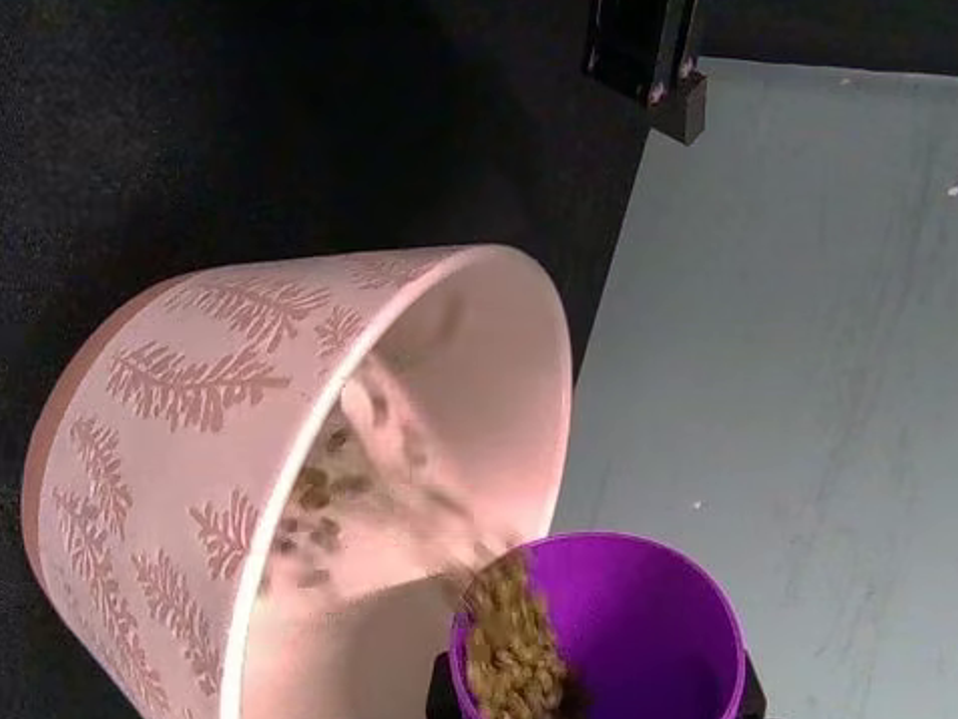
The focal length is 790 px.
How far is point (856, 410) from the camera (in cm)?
67.9
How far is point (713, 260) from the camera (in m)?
0.735
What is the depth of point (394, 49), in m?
0.236
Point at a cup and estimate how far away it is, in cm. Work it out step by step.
Pixel: (183, 422)
Edge pixels: (137, 709), (437, 249)
Apparent span = sqrt((437 - 137)**2 + (709 - 249)**2) = 549 px
Physical span ~ 9.9 cm
Distance from the camera = focal length * physical span / apparent span = 790 * 9.9 / 549 = 14.2 cm
